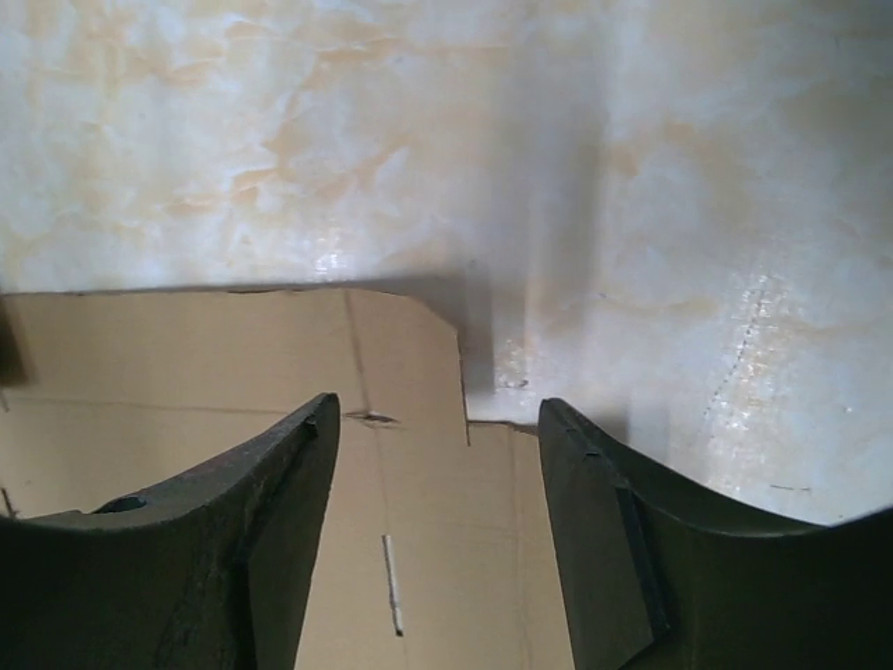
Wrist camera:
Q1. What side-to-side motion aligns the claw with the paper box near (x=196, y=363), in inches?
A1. left by 4.6in

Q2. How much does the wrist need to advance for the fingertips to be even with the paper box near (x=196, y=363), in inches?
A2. approximately 3.1in

